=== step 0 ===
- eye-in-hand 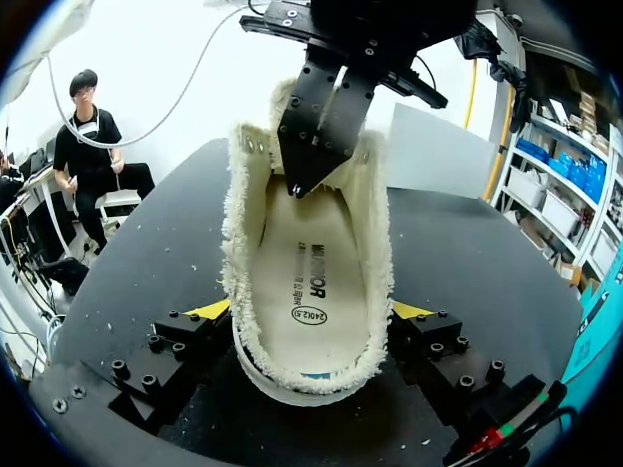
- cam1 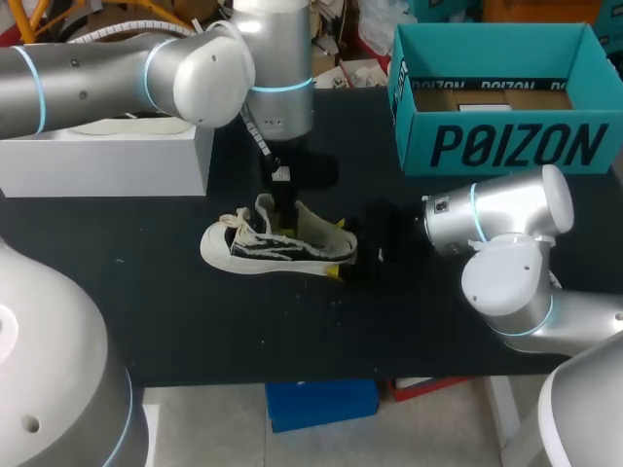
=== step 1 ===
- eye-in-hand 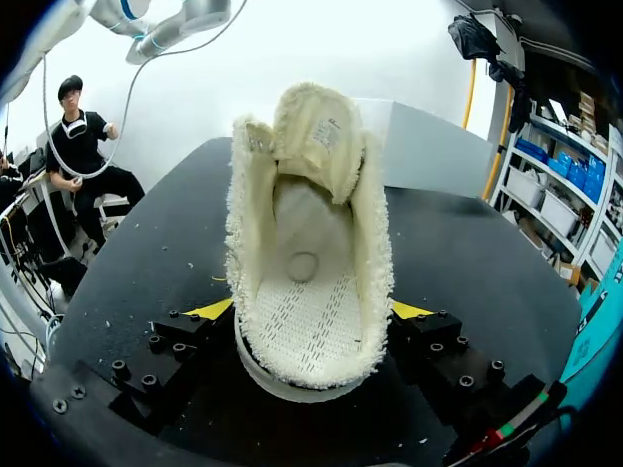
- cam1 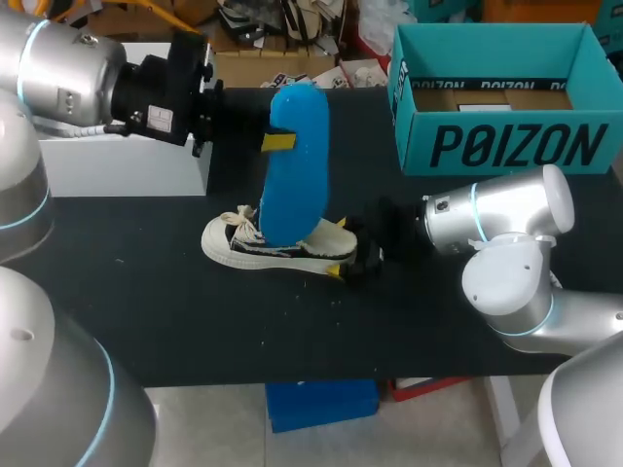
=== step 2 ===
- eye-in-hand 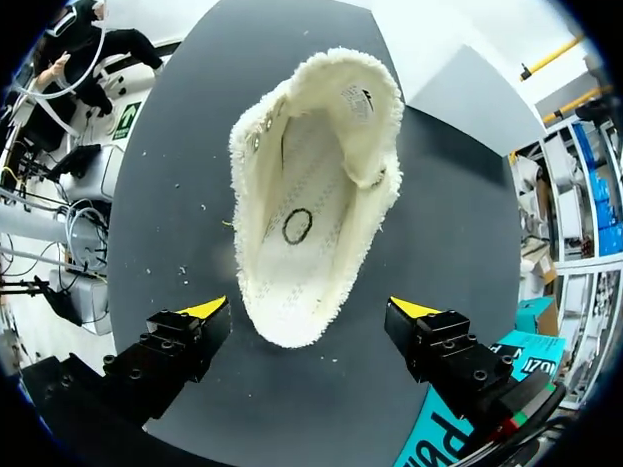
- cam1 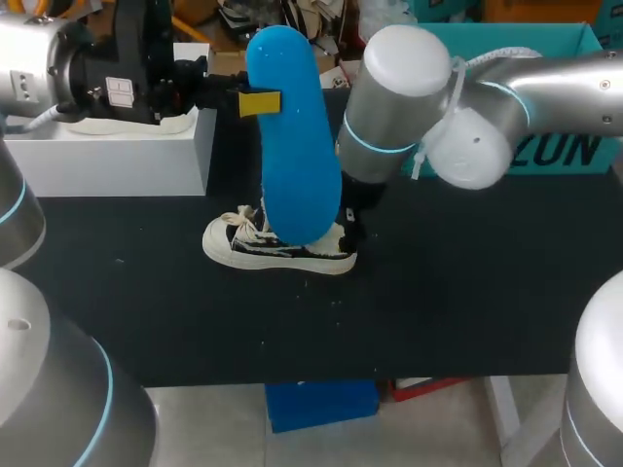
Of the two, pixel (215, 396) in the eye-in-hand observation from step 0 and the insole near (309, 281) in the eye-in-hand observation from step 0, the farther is the insole near (309, 281) in the eye-in-hand observation from step 0.
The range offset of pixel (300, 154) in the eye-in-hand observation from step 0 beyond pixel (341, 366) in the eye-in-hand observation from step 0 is 3.8 centimetres.
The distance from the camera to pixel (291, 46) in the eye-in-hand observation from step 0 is 95.1 centimetres.
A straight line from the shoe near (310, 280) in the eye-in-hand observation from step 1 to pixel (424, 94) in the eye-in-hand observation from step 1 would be 182.0 centimetres long.
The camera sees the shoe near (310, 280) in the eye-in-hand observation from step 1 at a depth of 12.2 centimetres.
